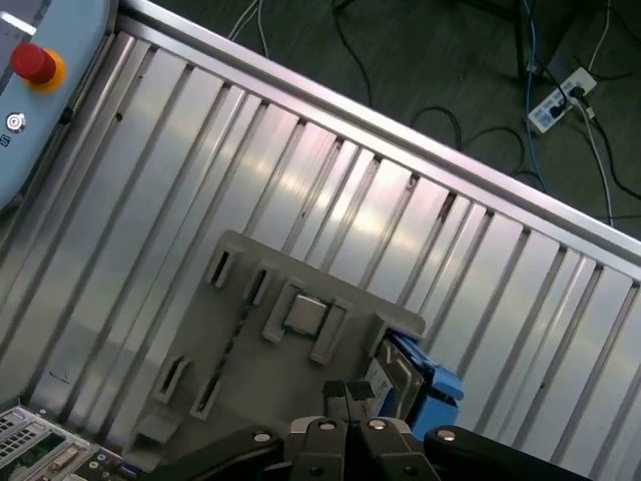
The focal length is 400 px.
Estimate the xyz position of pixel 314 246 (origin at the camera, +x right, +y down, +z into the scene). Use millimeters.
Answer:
(-3, 1, 378)

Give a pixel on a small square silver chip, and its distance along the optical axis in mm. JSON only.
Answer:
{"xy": [303, 314], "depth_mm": 357}

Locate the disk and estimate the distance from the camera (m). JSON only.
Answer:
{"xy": [401, 377], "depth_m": 0.252}

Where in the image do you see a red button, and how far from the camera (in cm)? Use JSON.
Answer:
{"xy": [35, 63], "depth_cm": 31.6}

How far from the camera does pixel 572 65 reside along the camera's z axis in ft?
3.99

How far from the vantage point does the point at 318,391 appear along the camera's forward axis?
36.5 cm

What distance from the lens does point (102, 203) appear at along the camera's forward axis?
37.4 cm

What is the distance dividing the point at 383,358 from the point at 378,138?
20.4 cm

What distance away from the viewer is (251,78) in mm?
379

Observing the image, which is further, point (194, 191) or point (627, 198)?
point (627, 198)

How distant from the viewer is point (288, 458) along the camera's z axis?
104 mm

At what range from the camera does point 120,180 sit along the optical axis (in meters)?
0.38

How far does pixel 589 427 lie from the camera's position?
378 mm

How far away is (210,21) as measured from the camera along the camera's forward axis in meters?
1.23

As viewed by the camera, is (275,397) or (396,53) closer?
(275,397)

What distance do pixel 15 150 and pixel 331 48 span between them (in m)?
1.08

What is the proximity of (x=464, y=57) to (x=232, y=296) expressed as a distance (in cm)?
119.4

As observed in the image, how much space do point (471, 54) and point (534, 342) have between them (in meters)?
1.12

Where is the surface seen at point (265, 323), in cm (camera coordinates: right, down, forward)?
(-4.8, 7.1, 36.4)

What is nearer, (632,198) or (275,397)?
(275,397)
